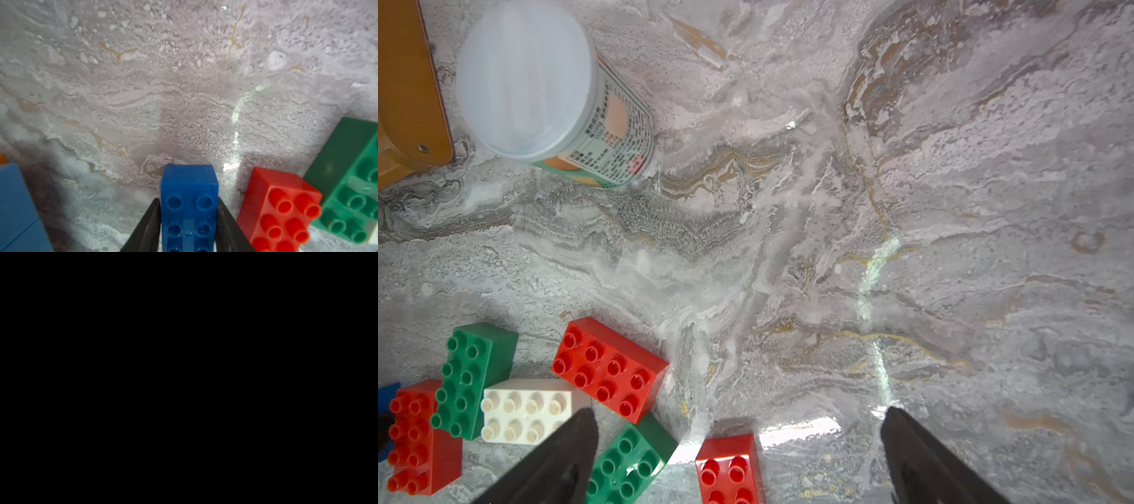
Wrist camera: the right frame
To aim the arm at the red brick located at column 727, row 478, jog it 0.6 centimeters to the left and 8.7 centimeters down.
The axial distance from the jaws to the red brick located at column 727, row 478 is 3.3 centimeters.
